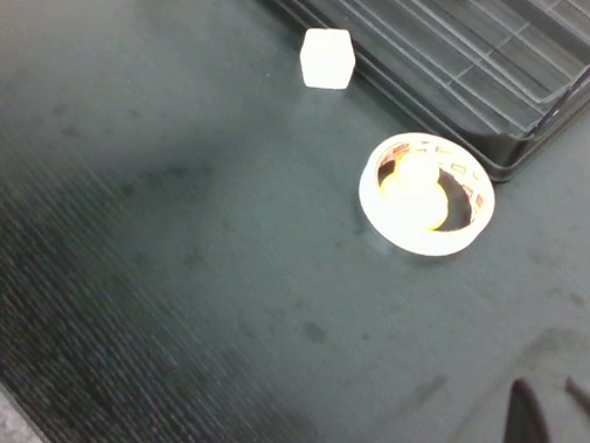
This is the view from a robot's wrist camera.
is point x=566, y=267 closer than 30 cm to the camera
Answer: no
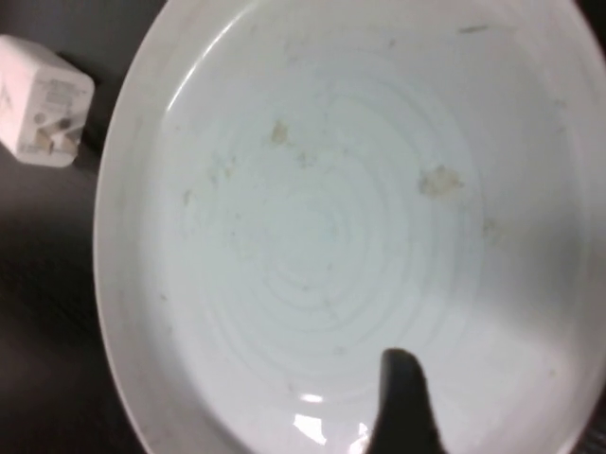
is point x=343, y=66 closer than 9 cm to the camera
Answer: no
